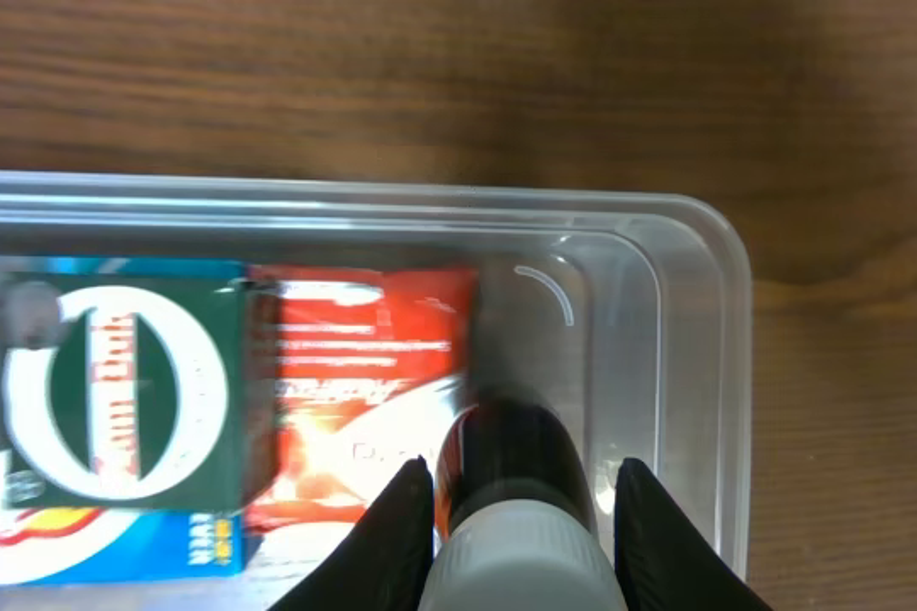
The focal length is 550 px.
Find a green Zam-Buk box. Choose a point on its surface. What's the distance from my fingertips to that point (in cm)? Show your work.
Where the fingertips would meet: at (527, 505), depth: about 9.5 cm
Green Zam-Buk box: at (135, 355), depth: about 14.0 cm
Ahead = object depth - fingertip depth = 14.0 - 9.5 = 4.5 cm
Right of the fingertips: about -10.0 cm
Down from the fingertips: about -2.1 cm
Distance = sqrt(ahead^2 + right^2 + down^2) = sqrt(4.5^2 + (-10.0)^2 + (-2.1)^2) = 11.2 cm
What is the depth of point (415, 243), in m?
0.209
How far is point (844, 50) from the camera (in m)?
0.231
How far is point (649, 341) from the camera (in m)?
0.225
